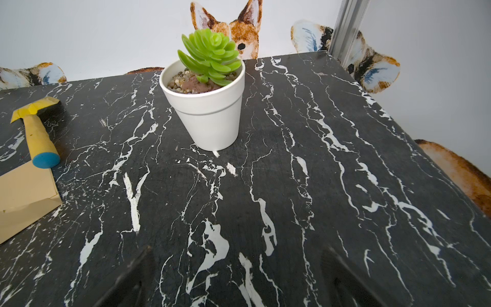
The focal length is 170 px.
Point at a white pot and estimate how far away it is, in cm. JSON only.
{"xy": [209, 117], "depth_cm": 18.0}
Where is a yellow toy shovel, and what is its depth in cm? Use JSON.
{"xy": [40, 132], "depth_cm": 23.5}
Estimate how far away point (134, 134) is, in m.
0.260
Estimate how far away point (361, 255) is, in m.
0.150
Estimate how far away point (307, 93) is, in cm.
29.4
